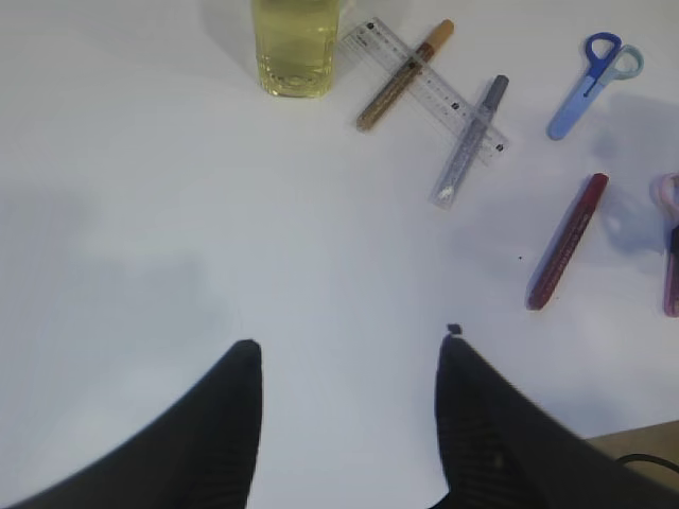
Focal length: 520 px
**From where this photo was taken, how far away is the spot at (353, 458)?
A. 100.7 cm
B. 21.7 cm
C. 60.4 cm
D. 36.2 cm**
D.

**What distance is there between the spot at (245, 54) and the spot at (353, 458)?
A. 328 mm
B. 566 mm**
A.

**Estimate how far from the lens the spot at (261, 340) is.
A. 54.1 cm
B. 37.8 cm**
B.

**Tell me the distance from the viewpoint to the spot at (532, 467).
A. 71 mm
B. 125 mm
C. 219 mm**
A.

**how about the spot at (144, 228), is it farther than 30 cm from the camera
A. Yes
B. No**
A.

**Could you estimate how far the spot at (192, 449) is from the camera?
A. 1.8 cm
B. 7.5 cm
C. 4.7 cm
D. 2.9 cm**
B.

